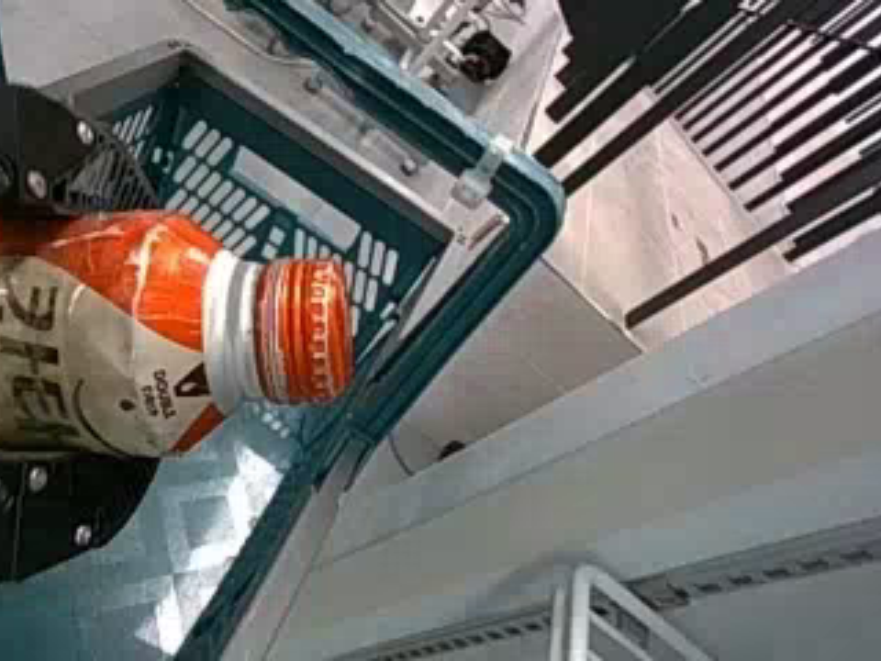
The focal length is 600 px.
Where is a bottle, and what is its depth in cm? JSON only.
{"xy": [83, 334], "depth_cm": 14.1}
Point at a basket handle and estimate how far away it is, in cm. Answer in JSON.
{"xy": [397, 100], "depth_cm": 15.4}
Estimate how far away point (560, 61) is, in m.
1.78
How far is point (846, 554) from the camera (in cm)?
22.7
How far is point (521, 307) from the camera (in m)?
1.06
